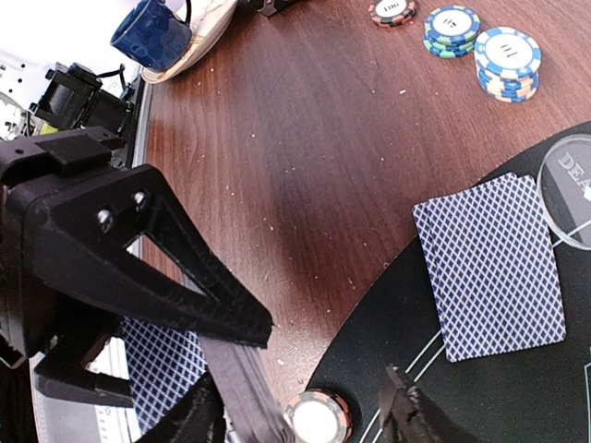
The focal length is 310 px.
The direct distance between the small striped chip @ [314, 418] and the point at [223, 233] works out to one hundred fifty-one millimetres.
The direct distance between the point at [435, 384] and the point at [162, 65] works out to four hundred forty-two millimetres.
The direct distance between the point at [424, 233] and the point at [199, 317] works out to one hundred twenty millimetres.
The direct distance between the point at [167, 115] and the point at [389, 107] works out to two hundred seventy-six millimetres.
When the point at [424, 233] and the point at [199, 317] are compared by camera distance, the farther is the point at [424, 233].
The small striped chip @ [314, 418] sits one hundred fifty-one millimetres from the camera.
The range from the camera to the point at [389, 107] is one hundred ninety-five millimetres.
